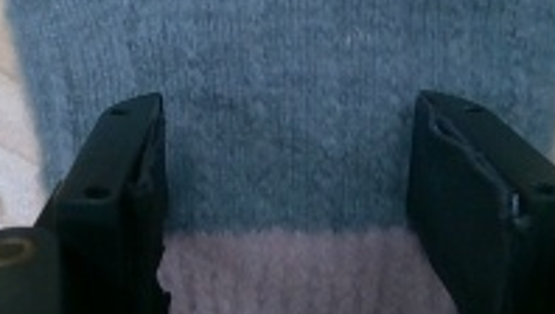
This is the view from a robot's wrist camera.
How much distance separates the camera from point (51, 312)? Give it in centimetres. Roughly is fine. 6 centimetres from the camera.
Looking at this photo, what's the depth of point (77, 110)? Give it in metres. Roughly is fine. Somewhere near 0.11 metres.
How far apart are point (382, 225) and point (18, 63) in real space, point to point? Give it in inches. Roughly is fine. I'd say 3 inches.
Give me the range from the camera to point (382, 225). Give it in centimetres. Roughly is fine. It's roughly 10 centimetres from the lens.
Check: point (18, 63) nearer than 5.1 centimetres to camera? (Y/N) N
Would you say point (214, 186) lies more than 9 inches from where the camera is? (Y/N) N
